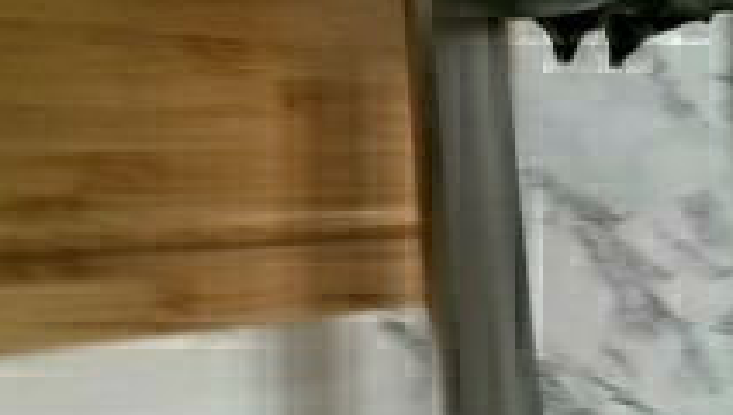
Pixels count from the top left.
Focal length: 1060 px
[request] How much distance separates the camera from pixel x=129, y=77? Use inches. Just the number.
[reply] 7.4
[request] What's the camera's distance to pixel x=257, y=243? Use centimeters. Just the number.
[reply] 19.8
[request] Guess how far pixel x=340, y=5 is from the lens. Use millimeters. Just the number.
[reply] 216
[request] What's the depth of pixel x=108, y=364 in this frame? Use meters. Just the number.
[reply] 0.199
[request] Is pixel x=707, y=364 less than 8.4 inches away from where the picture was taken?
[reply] No
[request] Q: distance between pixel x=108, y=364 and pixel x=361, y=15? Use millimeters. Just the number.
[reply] 85
